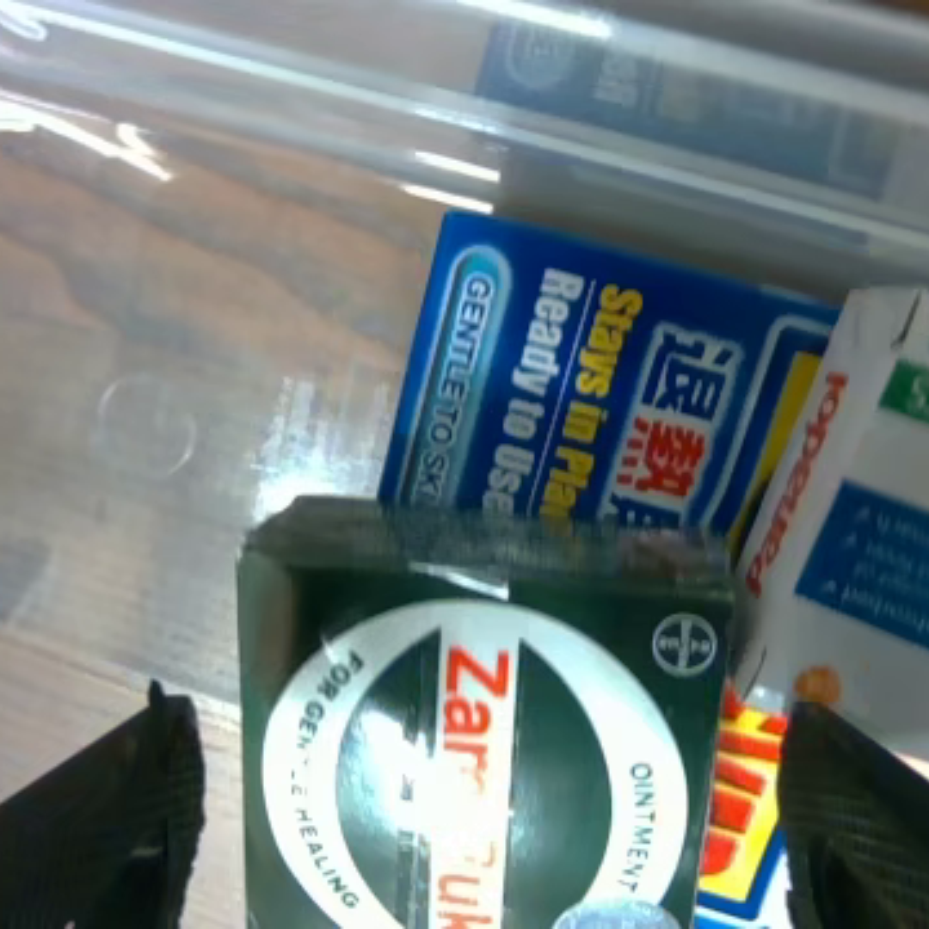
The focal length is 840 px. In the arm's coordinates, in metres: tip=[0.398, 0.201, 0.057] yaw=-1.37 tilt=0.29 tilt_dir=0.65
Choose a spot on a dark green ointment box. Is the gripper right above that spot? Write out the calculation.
Dark green ointment box: at (486, 736)
Going straight down, the gripper lands at: (497, 736)
Offset right in the picture ≈ -0.001 m
Offset up in the picture ≈ -0.001 m
Picture right, in the arm's axes = (cos(yaw), sin(yaw)) = (cos(-1.37), sin(-1.37)) = (0.199, -0.980)
Picture up, in the arm's axes = (-sin(yaw), cos(yaw)) = (0.980, 0.199)
Move = offset right × picture right + offset up × picture up = -0.001 × (0.199, -0.980) + (-0.001) × (0.980, 0.199) = (-0.001, 0.001) m
New position = tip + move = (0.398, 0.201) + (-0.001, 0.001) = (0.397, 0.202) m
Distance to move = √((-0.001)² + 0.001²) = 0.001 m
Lined up (within 0.02 m)? 0.001 < 0.02, so yes
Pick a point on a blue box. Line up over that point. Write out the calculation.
Blue box: at (574, 388)
Going straight down, the gripper lands at: (497, 736)
Offset right in the picture ≈ 0.008 m
Offset up in the picture ≈ 0.040 m
Picture right, in the arm's axes = (cos(yaw), sin(yaw)) = (cos(-1.37), sin(-1.37)) = (0.199, -0.980)
Picture up, in the arm's axes = (-sin(yaw), cos(yaw)) = (0.980, 0.199)
Move = offset right × picture right + offset up × picture up = 0.008 × (0.199, -0.980) + 0.040 × (0.980, 0.199) = (0.041, 0.000) m
New position = tip + move = (0.398, 0.201) + (0.041, 0.000) = (0.439, 0.201) m
Distance to move = √(0.041² + 0.000²) = 0.041 m
Lined up already (within 0.02 m)? 0.041 ≥ 0.02, so no
